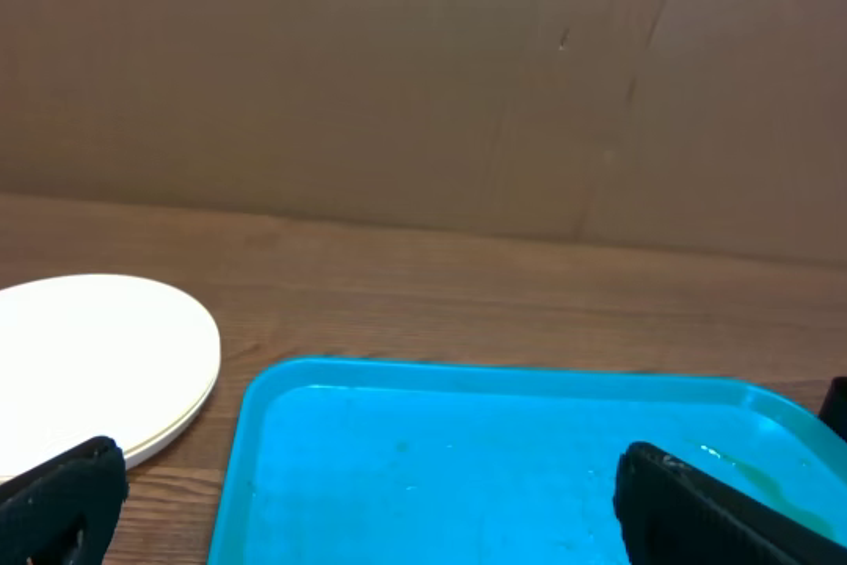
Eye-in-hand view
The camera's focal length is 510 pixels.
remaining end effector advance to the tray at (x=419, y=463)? 0.159 meters
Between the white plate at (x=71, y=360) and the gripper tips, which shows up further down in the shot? The gripper tips
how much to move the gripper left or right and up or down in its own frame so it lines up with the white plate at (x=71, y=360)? Left: 0.202 meters; down: 0.124 meters
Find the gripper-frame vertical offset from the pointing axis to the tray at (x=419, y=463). Down: 0.162 meters
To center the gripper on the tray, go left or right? Right
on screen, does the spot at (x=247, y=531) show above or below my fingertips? Below
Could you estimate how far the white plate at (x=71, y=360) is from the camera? 0.341 meters
